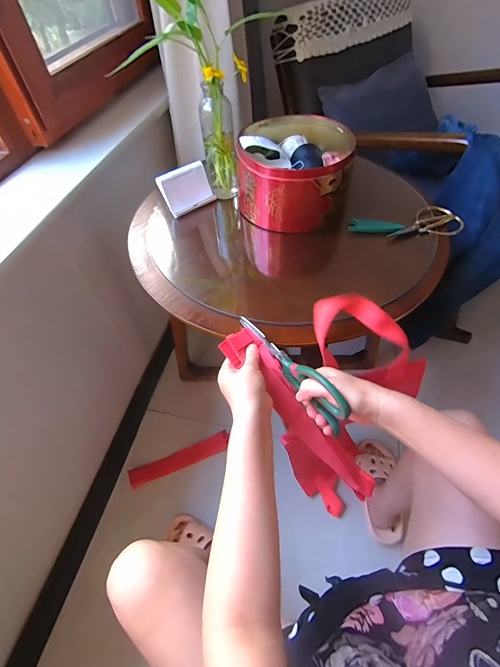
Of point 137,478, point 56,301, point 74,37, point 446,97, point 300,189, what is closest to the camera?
point 300,189

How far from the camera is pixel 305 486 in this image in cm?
87.7

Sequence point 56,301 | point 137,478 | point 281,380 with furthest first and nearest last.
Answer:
point 137,478 > point 56,301 > point 281,380

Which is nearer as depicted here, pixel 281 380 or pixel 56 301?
pixel 281 380

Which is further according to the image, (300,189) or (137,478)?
(137,478)

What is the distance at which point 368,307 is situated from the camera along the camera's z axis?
44.0 cm

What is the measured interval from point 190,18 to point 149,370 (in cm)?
81.3

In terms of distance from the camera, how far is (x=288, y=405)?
44.0cm

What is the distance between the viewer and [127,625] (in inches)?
15.95

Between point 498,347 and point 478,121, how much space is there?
91.5 centimetres

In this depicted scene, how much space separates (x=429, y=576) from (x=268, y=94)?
1.18 meters

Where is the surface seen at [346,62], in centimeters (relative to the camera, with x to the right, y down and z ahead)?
(29.4, -82.7, 100.7)

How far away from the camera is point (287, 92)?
97.0cm

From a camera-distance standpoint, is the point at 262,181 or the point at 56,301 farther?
the point at 56,301

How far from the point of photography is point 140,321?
0.91m

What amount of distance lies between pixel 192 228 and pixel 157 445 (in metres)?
0.64

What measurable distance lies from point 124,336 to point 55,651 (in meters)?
0.70

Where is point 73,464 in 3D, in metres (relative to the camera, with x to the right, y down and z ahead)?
(-0.428, 0.317, 0.801)

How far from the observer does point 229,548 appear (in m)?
0.31

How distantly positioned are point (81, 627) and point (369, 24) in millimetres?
1806

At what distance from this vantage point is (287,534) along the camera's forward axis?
836 millimetres

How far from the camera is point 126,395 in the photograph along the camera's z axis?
3.090 ft

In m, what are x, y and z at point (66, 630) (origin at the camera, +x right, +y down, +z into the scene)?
(-0.409, 0.661, 0.735)
